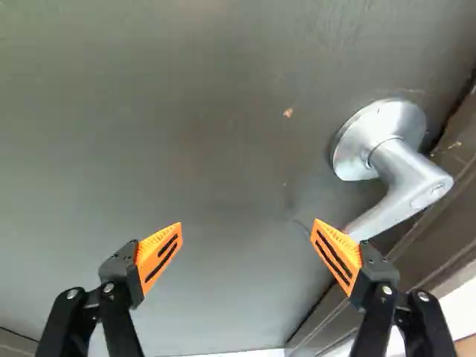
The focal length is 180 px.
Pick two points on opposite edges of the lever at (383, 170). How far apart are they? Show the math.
Physical size ~ 9.4 cm
Opposite edges: (357, 112), (405, 219)
Size in the image = sqrt((405 - 357)**2 + (219 - 112)**2) = 117 px
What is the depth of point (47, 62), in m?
0.117
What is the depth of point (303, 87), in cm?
13.9
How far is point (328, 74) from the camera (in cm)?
13.4
